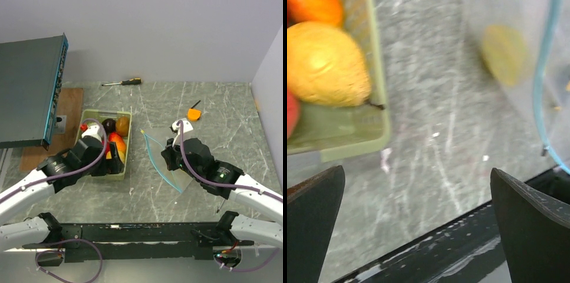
Report the point-to-point distance between point x=382, y=76 and the tray @ x=349, y=144. I need it in inches.
=> 2.7
Between point x=453, y=255 and the tray @ x=349, y=144, which is at greater depth?
=> point x=453, y=255
Next: point x=546, y=229 or point x=300, y=180, which is closer to the camera?
=> point x=546, y=229
How far is point x=381, y=168 from me, looking through this camera? I need it in inches.
=> 12.8
Depth of point x=498, y=105 from the viewer? I need it in inches.
=> 17.1
Can you see whether point x=382, y=76 or point x=346, y=197 is farther from the camera?
=> point x=346, y=197
